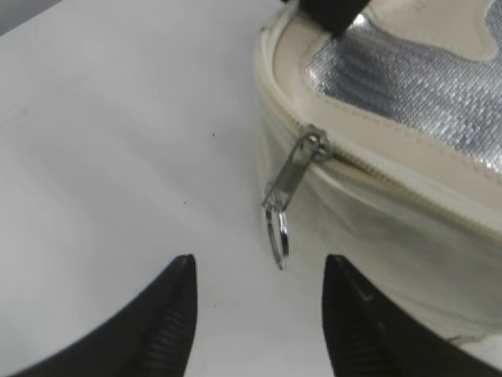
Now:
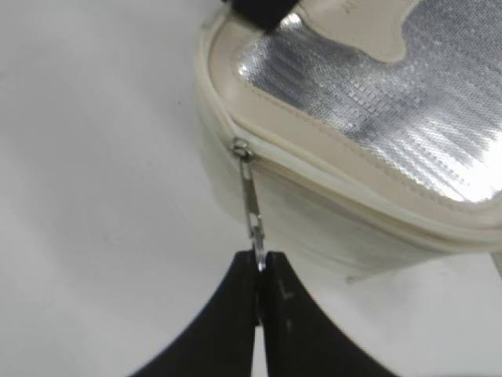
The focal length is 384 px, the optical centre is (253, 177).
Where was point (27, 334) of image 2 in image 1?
out of view
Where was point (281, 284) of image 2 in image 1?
on the gripper
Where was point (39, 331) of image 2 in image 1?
out of view
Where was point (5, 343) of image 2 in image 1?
out of view
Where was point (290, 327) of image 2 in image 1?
on the gripper
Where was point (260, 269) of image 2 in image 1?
on the gripper
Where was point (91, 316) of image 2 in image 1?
out of view
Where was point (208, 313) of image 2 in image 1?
on the gripper
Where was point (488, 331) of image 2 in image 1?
out of view
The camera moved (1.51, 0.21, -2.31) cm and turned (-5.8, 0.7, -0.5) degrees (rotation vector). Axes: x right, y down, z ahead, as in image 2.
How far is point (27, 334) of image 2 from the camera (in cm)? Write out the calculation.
Same point in image 1: out of view, so can't triangulate
Estimated depth ≈ 16.7 cm
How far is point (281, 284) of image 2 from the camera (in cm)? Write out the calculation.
Same point in image 1: it moves with the camera, so can't triangulate
Estimated depth ≈ 9.6 cm
